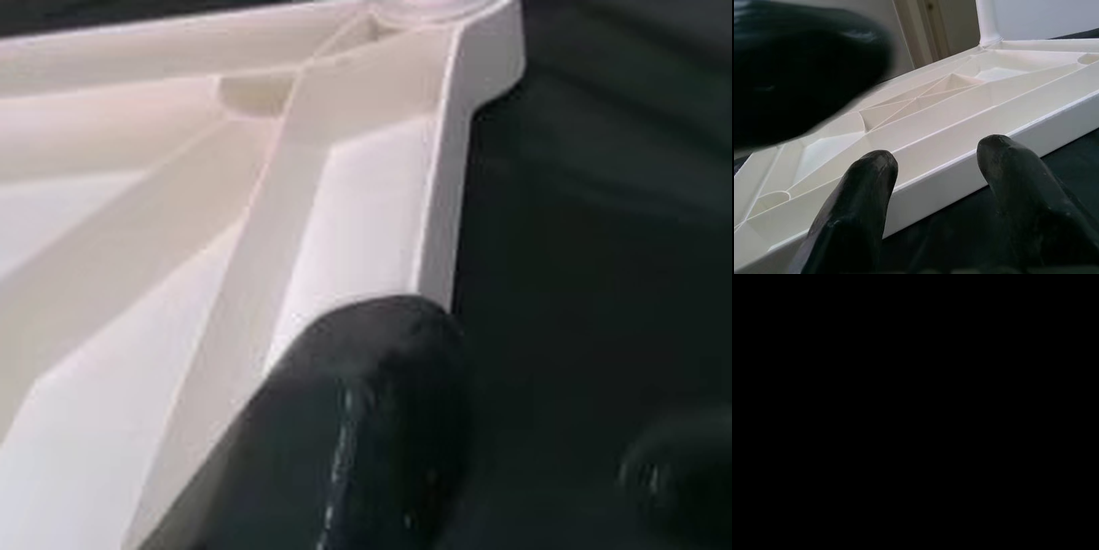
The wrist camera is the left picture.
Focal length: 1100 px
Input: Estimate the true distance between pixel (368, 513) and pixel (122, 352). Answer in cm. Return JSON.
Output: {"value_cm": 25.3}
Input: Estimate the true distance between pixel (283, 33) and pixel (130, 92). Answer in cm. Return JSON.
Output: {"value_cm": 5.7}
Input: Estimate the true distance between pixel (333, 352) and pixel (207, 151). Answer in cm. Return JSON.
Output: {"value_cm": 27.0}
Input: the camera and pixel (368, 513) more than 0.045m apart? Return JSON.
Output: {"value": true}
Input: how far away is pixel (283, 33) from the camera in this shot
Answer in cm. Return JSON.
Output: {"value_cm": 39.4}
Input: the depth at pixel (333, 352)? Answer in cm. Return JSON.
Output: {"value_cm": 8.0}
